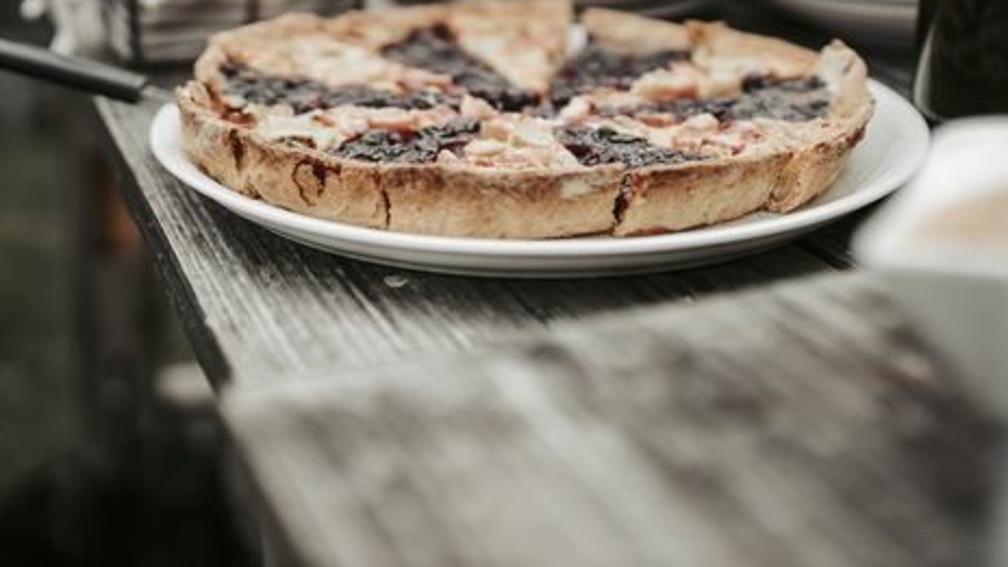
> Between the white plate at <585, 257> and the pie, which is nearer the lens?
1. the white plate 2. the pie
1
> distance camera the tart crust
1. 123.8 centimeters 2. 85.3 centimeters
2
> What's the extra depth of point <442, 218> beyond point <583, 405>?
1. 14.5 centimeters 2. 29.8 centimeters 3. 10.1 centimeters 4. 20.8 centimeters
4
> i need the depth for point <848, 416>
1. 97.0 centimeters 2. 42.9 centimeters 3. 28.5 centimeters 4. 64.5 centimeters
4
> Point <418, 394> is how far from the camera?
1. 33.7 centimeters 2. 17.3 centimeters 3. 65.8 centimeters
3
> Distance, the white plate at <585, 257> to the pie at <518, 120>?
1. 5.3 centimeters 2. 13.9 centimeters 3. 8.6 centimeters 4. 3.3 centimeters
2
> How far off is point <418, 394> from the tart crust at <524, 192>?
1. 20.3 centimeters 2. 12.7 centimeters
1
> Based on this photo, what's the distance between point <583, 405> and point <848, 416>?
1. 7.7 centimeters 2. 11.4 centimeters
1
